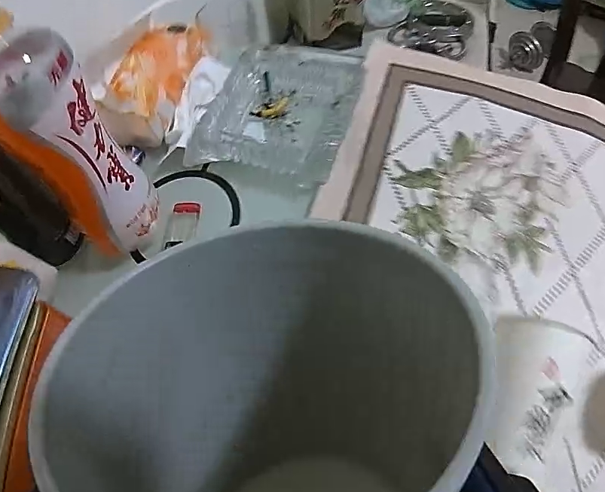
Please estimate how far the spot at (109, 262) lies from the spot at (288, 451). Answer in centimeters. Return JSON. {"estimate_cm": 27}
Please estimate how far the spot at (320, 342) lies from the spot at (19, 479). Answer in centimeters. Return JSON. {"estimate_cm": 18}
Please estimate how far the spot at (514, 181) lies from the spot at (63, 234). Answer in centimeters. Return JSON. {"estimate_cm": 37}
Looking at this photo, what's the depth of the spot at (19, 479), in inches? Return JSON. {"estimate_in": 7}
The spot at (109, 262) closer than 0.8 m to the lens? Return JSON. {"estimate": true}
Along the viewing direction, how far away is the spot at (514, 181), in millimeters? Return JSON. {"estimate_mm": 354}
